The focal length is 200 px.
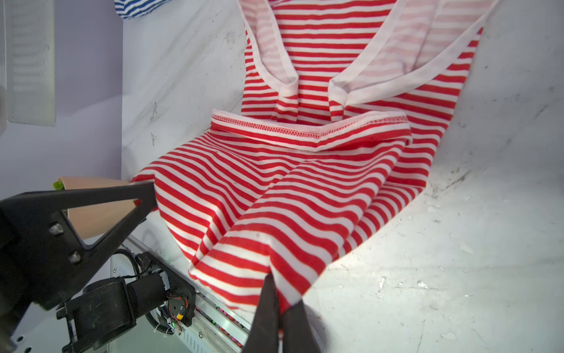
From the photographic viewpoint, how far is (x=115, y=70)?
0.524 m

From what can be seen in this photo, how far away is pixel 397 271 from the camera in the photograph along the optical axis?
19.0 cm

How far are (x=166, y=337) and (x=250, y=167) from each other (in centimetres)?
47.4

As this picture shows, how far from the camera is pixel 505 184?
0.149 m

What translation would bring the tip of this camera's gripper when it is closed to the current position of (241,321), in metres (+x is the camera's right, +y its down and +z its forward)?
(-0.058, 0.165, 0.213)

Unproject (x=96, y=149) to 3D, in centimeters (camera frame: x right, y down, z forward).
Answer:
(-48.0, -5.7, 52.0)

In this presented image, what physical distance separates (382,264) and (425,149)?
0.110 m

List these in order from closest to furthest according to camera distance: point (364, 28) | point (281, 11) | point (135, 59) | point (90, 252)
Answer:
point (90, 252) < point (364, 28) < point (281, 11) < point (135, 59)

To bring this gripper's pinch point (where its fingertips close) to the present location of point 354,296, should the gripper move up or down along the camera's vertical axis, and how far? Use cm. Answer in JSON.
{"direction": "down", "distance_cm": 7.3}

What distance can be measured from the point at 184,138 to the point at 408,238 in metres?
0.369

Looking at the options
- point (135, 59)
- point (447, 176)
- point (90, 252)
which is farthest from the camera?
point (135, 59)

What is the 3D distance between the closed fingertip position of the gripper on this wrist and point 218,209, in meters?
0.080

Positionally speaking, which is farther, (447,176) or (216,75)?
(216,75)

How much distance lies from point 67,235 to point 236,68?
25.8 centimetres

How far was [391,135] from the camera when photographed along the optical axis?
0.509 ft

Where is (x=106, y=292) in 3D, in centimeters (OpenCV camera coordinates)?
(-27.9, 18.1, 32.1)

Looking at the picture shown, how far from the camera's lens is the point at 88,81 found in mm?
493

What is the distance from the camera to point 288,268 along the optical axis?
83 mm

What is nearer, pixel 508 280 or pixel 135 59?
pixel 508 280

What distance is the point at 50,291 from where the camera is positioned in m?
0.121

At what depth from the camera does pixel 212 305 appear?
35.1 centimetres

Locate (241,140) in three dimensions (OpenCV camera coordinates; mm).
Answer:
(-42, -35, 227)

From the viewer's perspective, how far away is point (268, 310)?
0.070m

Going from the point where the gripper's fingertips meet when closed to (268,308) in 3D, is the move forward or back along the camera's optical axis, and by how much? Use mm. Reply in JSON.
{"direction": "back", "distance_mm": 24}

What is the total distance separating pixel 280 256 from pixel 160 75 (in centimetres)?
46.7

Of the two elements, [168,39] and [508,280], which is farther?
[168,39]

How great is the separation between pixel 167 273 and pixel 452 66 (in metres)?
0.520
